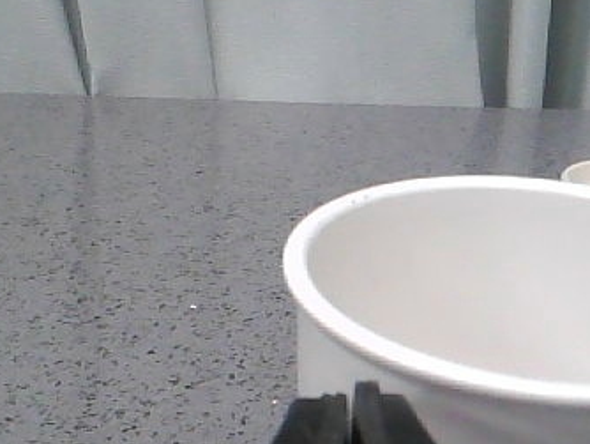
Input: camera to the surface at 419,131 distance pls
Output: 540 mm
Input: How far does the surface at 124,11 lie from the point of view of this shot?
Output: 576 mm
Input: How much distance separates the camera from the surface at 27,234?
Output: 386 mm
